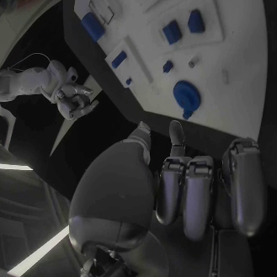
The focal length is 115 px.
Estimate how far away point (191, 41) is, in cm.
12.6
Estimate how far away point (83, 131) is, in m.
1.200
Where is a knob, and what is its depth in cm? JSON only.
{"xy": [186, 97], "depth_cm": 20.9}
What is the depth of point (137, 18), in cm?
15.1
